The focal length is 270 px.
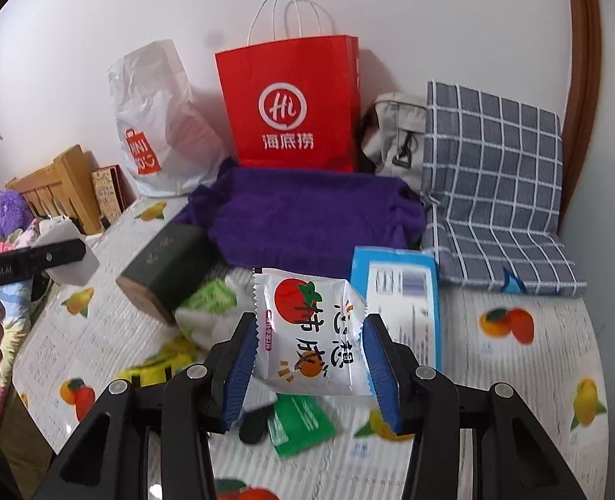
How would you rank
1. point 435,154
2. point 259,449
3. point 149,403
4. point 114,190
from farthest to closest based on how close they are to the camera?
point 114,190 > point 435,154 > point 259,449 > point 149,403

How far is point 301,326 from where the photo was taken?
0.408ft

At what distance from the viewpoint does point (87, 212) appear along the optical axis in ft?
2.576

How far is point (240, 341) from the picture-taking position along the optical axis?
0.087 m

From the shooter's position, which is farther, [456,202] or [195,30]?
[195,30]

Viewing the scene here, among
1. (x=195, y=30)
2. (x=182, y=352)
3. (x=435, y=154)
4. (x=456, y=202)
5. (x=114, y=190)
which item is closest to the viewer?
(x=182, y=352)

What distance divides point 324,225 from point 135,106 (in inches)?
15.92

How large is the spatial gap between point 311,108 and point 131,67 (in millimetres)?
327

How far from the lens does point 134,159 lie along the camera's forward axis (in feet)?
1.547

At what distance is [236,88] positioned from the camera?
1.342 ft

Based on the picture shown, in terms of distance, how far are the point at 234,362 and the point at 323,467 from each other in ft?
0.618

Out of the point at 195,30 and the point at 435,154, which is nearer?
the point at 435,154

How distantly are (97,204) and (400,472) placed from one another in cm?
116.2

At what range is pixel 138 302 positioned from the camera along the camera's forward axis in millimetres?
299

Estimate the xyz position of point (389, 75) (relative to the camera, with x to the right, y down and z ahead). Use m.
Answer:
(0.156, -0.338, 0.433)

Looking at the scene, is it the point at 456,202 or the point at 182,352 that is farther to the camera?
the point at 456,202

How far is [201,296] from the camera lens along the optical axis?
0.305 m

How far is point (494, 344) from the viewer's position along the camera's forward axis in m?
0.241

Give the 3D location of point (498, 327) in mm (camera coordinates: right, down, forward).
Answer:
(224, 91, 255)

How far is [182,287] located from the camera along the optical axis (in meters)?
0.314

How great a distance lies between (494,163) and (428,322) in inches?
11.15

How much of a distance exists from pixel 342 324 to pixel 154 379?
229mm

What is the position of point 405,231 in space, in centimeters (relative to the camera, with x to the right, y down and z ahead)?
(13.1, -2.5, 34.8)
